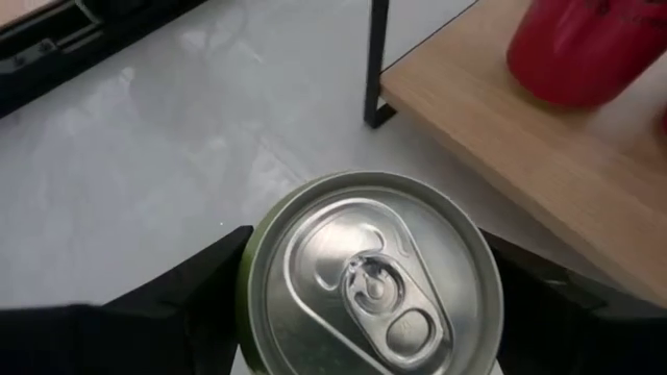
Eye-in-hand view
Prompt: Which one's further back, the spot at <566, 156> or the spot at <224, 96>?
Response: spot at <224, 96>

Prompt: For this image, is the spot at <470, 303> less than 0.2 m away from the camera? Return a boolean.
Response: true

Prompt: The spot at <137, 155> vs the spot at <157, 19>: is the first one nearer the camera? Return a boolean.
Response: true

Prompt: Please estimate how far the spot at <566, 156> lies from the spot at <470, 303>. Measure in meters. Digits only.
Response: 0.147

